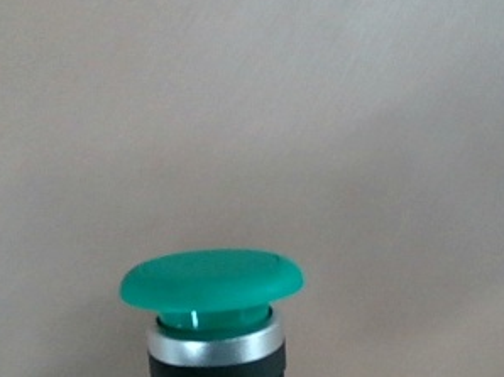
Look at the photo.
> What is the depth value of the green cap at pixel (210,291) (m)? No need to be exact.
~0.13 metres
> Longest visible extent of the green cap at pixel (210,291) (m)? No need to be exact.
~0.04 metres
